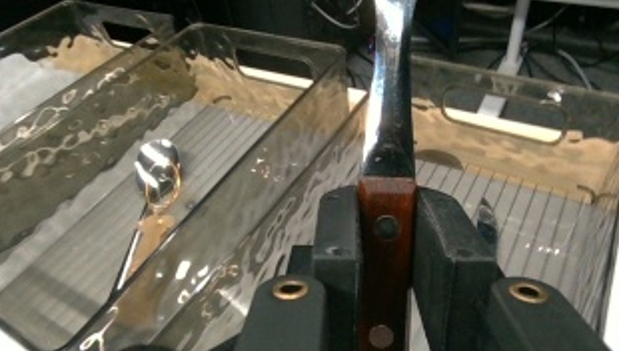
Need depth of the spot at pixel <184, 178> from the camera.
It's roughly 14.2 inches from the lens.
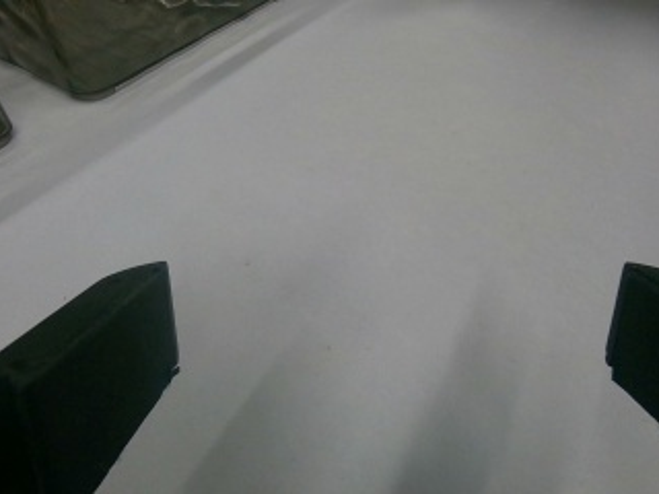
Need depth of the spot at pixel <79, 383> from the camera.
It's roughly 2.4 inches from the lens.
